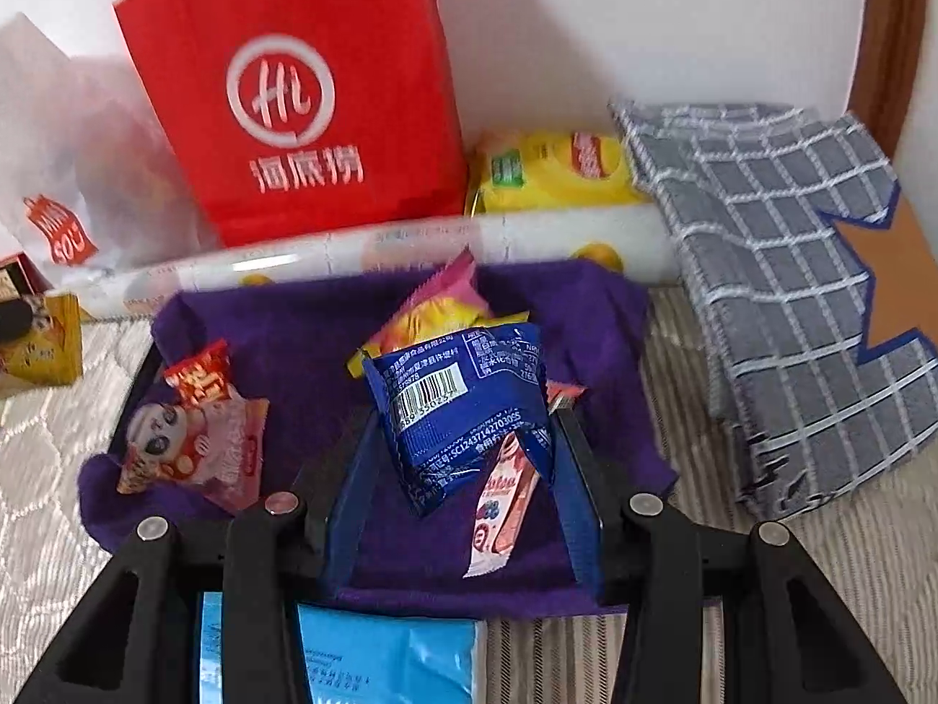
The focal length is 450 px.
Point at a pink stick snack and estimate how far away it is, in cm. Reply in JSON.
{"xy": [502, 502], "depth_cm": 19.0}
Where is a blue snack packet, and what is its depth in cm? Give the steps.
Pixel: (462, 401)
Endpoints: (388, 438), (544, 391)
Apparent span = sqrt((544 - 388)**2 + (438 - 391)**2) = 163 px
Actual span ~ 4.2 cm
Distance from the camera = focal length * actual span / apparent span = 450 * 4.2 / 163 = 11.6 cm
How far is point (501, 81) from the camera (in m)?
0.37
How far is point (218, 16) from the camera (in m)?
0.21
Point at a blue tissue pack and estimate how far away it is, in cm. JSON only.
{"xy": [383, 682], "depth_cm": 11.8}
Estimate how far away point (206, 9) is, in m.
0.21
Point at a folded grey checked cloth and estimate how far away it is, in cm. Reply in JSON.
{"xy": [801, 263], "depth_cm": 24.6}
